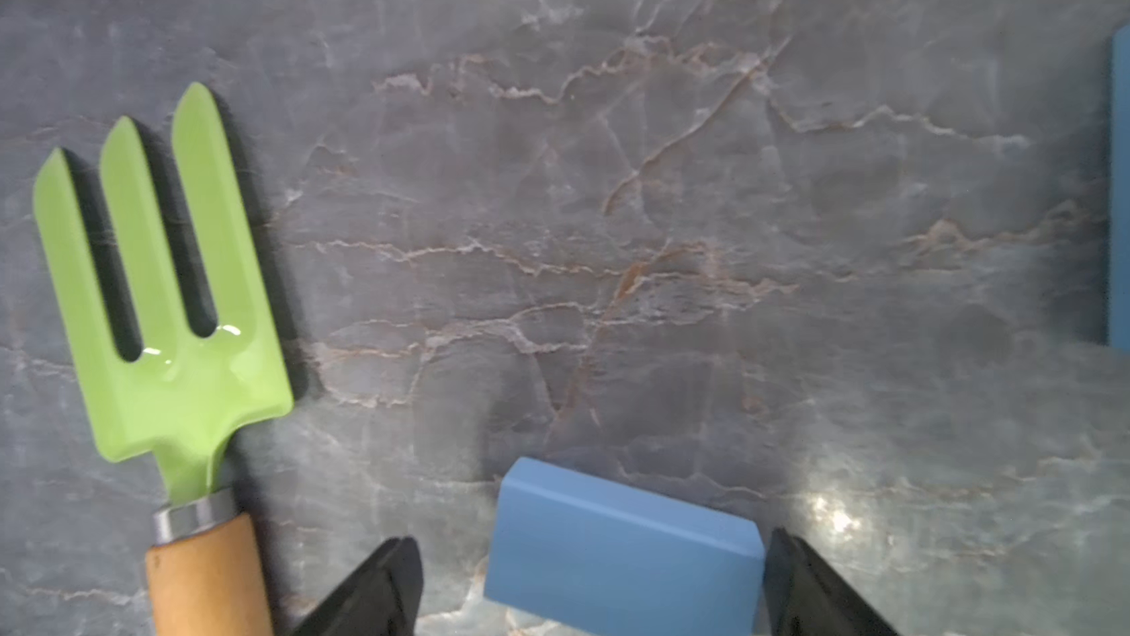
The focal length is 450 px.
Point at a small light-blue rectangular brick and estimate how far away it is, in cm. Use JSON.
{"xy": [618, 561], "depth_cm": 10.1}
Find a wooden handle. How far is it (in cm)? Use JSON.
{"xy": [211, 611], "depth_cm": 11.0}
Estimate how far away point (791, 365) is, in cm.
10.5
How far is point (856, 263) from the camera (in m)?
0.102
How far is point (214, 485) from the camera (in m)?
0.122
